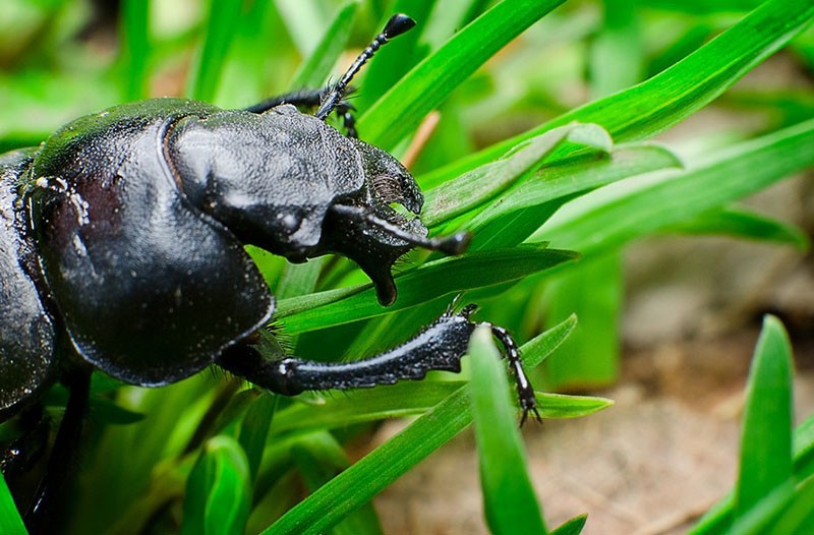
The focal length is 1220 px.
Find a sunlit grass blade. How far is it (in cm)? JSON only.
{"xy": [411, 405], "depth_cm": 5.1}
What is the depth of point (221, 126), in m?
0.050
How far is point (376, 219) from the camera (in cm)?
4.9
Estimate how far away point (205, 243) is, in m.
0.049
